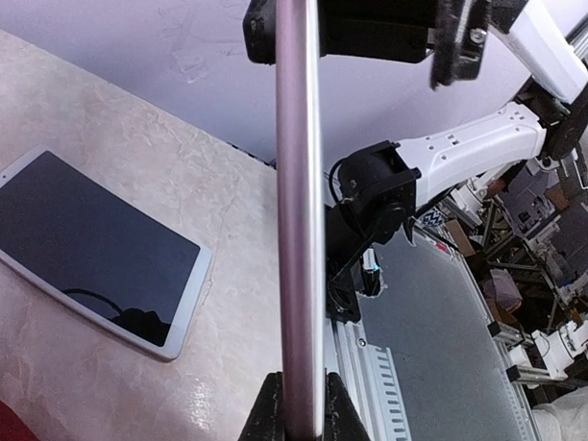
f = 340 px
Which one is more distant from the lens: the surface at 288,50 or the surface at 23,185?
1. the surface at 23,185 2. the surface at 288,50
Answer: 1.
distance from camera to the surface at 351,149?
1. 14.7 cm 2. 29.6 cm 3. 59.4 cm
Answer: 3.
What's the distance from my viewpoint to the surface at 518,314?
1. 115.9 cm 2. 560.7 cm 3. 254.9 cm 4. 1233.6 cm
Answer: 3.
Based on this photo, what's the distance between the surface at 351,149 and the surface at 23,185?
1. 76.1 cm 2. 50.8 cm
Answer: 2.
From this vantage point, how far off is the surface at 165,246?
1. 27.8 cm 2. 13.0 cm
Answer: 1.
